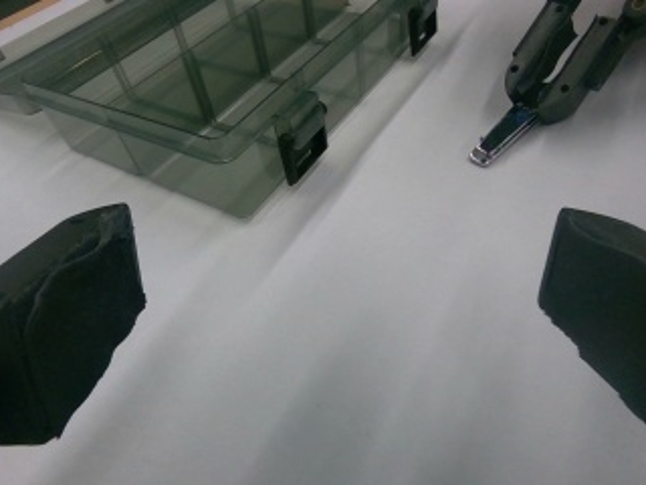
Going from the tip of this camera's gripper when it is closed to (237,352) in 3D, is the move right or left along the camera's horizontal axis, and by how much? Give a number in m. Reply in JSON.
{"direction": "left", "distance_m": 0.034}

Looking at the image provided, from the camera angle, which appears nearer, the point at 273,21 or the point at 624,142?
the point at 624,142

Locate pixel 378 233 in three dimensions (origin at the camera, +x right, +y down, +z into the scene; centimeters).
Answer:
(2.1, -0.3, 16.8)

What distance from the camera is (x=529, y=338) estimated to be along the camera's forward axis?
0.13 meters

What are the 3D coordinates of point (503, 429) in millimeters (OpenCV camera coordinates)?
(48, 50, 118)

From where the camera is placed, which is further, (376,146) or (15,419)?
(376,146)

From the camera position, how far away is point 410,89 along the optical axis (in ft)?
0.76

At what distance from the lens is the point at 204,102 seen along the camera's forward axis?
0.22 m

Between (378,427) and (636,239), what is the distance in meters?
0.08

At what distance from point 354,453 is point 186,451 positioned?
0.155 feet

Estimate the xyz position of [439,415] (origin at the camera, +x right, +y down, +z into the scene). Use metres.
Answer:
(0.032, 0.048, 0.122)

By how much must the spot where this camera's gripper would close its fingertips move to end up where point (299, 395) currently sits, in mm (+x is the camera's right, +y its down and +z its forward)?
(-13, 43, 18)

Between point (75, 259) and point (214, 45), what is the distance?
17.2 cm

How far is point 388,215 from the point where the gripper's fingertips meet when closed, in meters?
0.07

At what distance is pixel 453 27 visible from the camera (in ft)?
0.89

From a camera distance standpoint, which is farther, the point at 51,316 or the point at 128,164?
the point at 128,164

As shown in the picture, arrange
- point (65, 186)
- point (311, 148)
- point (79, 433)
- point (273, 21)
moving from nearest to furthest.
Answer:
point (79, 433) → point (311, 148) → point (65, 186) → point (273, 21)

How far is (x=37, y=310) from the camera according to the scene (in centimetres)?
6.3

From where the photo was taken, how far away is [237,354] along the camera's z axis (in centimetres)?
14.1

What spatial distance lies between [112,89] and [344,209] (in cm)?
15.8

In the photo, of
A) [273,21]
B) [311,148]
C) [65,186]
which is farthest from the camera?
[273,21]

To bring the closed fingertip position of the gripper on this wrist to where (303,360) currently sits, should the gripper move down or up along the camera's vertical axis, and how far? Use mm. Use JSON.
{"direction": "down", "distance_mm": 35}

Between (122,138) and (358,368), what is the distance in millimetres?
137

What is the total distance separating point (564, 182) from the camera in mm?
175

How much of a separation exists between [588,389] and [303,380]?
8.0cm

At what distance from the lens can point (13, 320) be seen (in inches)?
2.35

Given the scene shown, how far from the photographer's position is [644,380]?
0.225ft
